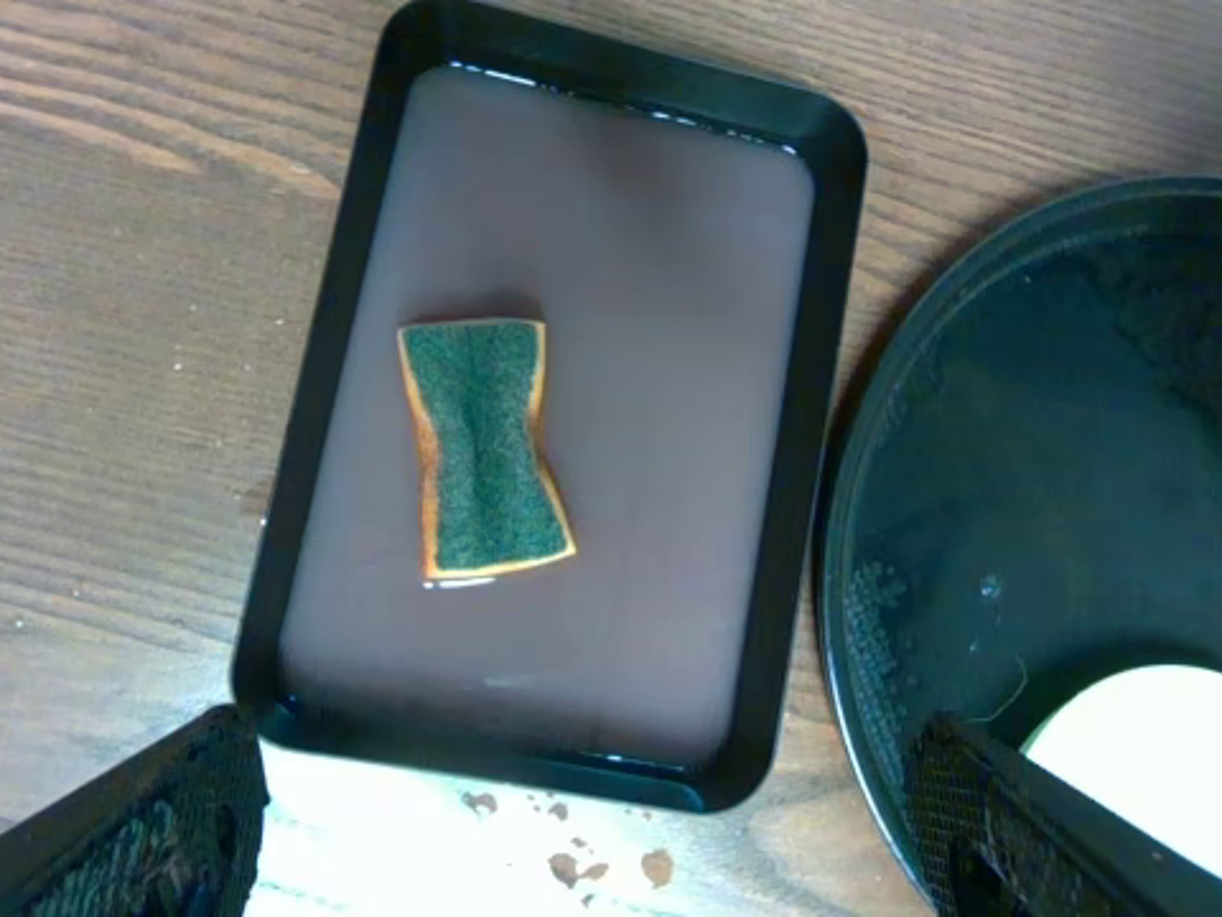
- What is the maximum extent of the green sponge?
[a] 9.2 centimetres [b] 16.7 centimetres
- a
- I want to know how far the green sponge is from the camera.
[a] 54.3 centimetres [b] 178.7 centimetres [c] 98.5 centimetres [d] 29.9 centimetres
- d
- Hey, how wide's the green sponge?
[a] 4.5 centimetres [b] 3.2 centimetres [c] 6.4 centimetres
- a
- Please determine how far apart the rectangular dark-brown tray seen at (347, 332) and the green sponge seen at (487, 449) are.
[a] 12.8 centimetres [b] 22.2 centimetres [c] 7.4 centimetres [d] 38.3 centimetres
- c
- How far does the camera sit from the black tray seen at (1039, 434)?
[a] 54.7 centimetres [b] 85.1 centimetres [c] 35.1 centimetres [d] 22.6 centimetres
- c
